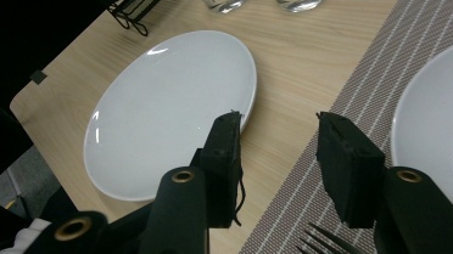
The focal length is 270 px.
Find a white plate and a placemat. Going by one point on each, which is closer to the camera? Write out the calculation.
White plate: at (188, 82), depth ≈ 30.3 cm
Placemat: at (436, 16), depth ≈ 23.8 cm
Comparison: 23.8 < 30.3
Closer: placemat
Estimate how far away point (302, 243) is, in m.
0.181
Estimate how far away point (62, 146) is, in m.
0.333
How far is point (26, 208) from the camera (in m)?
1.241
